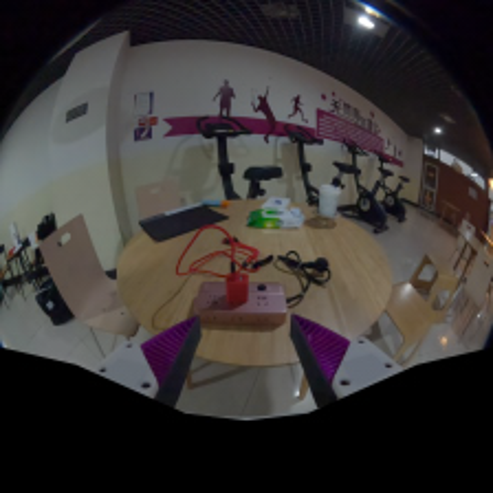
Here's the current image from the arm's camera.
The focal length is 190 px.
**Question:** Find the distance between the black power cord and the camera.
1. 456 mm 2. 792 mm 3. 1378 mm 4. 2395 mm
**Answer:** 1

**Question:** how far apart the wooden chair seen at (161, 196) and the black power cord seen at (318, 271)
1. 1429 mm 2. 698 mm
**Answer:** 1

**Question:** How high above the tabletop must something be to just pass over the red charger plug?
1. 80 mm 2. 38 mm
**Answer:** 1

